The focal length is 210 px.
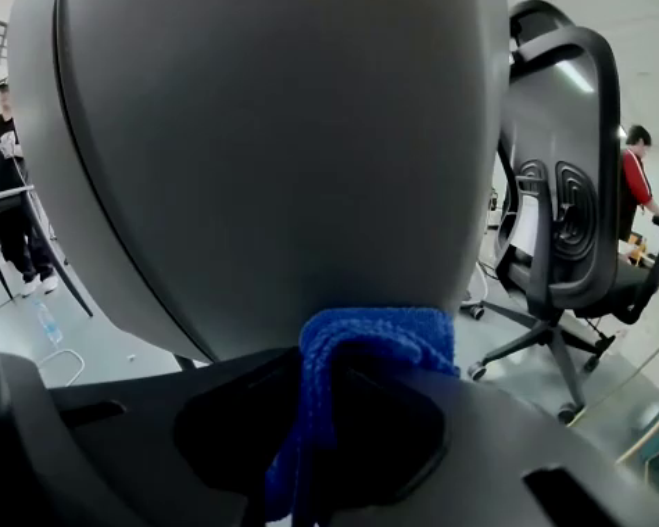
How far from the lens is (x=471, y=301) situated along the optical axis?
984mm

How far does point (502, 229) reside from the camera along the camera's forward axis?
664mm

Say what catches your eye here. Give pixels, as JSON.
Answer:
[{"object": "black office chair", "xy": [563, 200]}, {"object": "blue cloth", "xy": [369, 340]}]

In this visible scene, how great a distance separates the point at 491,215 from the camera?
137.69 inches

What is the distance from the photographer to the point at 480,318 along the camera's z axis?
3.061 ft

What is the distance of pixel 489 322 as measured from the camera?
901 mm

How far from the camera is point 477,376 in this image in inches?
24.60
